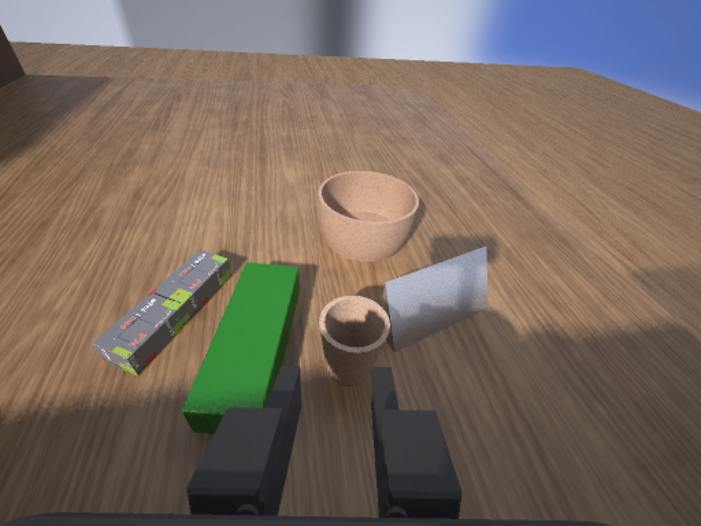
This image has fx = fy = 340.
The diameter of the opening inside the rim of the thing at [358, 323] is 5 centimetres.
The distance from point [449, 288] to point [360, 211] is 21 centimetres.
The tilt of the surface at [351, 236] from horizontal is 86 degrees.
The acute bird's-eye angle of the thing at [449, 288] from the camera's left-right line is 29 degrees.
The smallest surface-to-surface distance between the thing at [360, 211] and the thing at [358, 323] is 11 centimetres.
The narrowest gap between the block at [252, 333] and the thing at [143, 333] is 3 centimetres.
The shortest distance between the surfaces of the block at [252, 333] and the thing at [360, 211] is 7 centimetres.
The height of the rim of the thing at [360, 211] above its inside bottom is 6 centimetres.
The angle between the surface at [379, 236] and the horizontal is 87 degrees.
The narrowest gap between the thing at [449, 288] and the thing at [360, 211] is 8 centimetres.
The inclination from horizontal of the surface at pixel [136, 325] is 0 degrees.
